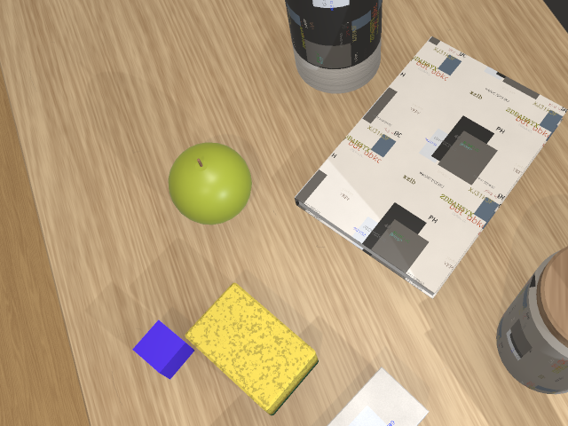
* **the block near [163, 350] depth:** 52.1 cm
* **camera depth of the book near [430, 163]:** 57.5 cm
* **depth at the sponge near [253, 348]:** 50.6 cm
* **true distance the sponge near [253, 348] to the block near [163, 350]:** 7.4 cm
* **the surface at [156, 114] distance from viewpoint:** 65.3 cm
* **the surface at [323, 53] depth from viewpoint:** 58.3 cm
